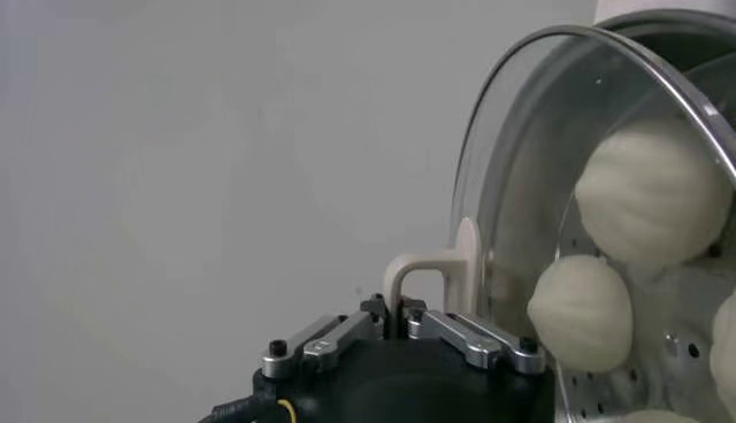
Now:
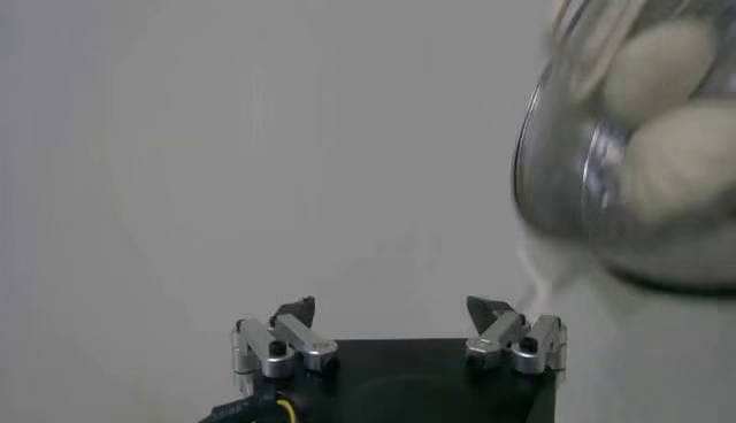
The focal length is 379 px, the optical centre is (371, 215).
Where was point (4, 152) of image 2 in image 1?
out of view
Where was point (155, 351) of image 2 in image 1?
out of view
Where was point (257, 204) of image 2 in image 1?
out of view
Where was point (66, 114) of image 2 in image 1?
out of view
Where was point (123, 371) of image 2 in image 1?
out of view
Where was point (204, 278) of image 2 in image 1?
out of view
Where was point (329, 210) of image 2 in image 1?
out of view
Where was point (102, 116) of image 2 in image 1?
out of view
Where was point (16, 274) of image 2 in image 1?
out of view
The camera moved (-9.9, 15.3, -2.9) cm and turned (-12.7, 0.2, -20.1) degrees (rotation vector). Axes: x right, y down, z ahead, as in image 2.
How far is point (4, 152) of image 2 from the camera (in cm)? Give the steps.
In image 1: out of view, so can't triangulate
Depth ≈ 53.5 cm
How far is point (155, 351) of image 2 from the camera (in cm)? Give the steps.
In image 1: out of view, so can't triangulate
Depth ≈ 50.9 cm
